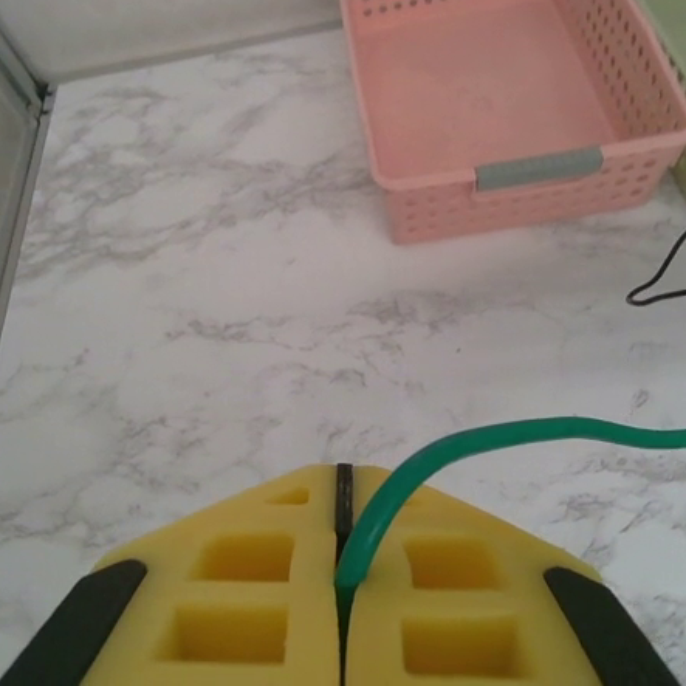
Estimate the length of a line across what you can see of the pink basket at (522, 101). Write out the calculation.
Physical span ≈ 24.2 cm
Opposite edges: (360, 100), (660, 46)
Apparent span = √((660 − 360)² + (100 − 46)²) = 305 px
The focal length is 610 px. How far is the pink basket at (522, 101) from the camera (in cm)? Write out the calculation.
Distance = focal length × physical span / apparent span = 610 × 24.2 / 305 = 48.4 cm
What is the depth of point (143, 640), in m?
0.053
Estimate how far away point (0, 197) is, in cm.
61.8
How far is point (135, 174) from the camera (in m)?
0.553
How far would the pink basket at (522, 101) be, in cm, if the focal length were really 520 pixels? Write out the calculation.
Distance = focal length × physical span / apparent span = 520 × 24.2 / 305 = 41.3 cm
